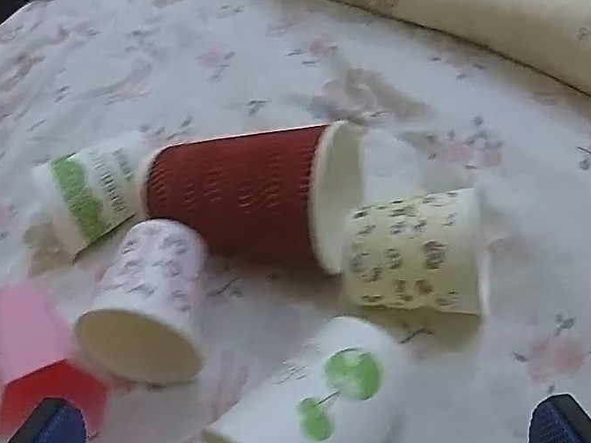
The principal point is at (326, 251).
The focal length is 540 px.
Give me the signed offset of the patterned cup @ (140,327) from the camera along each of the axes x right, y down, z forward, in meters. (-0.082, 0.040, 0.259)
